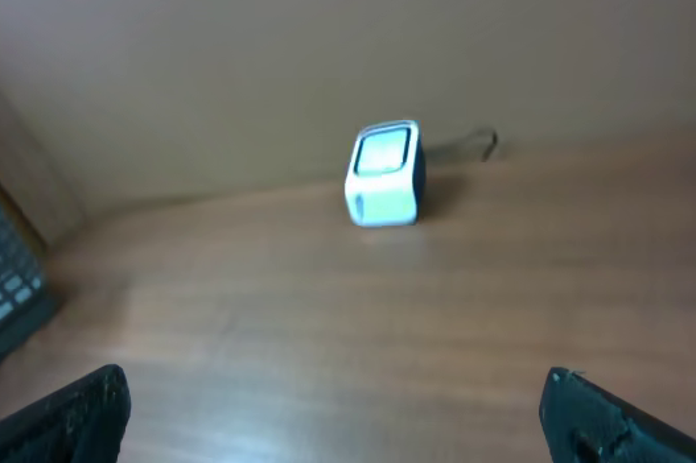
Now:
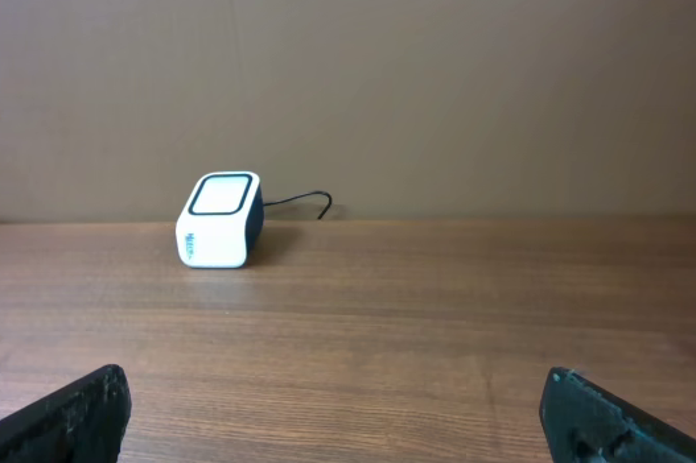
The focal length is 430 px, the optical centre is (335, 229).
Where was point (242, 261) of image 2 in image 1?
[412, 219]
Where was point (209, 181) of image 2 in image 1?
[368, 139]
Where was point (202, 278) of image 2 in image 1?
[376, 239]
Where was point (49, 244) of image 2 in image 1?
[237, 217]
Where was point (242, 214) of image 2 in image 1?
[406, 171]
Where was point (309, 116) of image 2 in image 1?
[463, 51]
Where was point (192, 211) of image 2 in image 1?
[357, 172]
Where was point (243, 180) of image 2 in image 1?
[402, 134]
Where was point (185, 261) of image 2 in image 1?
[357, 223]
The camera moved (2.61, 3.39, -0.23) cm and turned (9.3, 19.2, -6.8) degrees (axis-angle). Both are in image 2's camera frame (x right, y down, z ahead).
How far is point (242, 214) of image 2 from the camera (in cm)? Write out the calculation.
Match in image 1: (406, 171)
Lens distortion: small
Corrected for the turn = (406, 171) rotated by (-9.3, -19.2, 6.8) degrees = (263, 242)
Disparity in y = 242 - 214 = 28 px
Pixels from centre = 242 - 229 = 13 px
Depth = (focal length × move down - pixels from centre × move ahead) / disparity = (430 × 3.39 - 13 × (-0.23)) / 28 = (1457.7 - (-2.99)) / 28 = 1460.69 / 28 = 52.2 cm
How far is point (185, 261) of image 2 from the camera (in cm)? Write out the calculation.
Match in image 1: (357, 223)
Lens distortion: small
Corrected for the turn = (357, 223) rotated by (-9.3, -19.2, 6.8) degrees = (205, 289)
Disparity in y = 289 - 261 = 28 px
Pixels from centre = 289 - 229 = 60 px
Depth = (focal length × move down - pixels from centre × move ahead) / disparity = (430 × 3.39 - 60 × (-0.23)) / 28 = (1457.7 - (-13.8)) / 28 = 1471.5 / 28 = 52.6 cm
